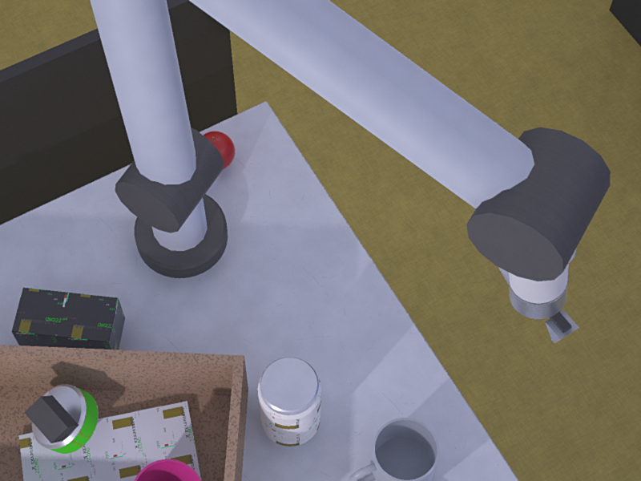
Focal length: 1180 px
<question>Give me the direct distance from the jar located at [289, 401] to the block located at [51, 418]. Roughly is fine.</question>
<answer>approx. 0.3 metres</answer>
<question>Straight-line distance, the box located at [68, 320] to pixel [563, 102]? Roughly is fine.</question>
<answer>approx. 1.7 metres</answer>
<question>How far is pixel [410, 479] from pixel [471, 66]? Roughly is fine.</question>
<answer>approx. 1.6 metres</answer>
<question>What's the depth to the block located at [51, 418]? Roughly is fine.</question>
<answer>approx. 1.4 metres</answer>
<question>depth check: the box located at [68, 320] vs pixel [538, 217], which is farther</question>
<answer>the box located at [68, 320]</answer>
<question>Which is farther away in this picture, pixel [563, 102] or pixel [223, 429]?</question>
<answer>pixel [563, 102]</answer>
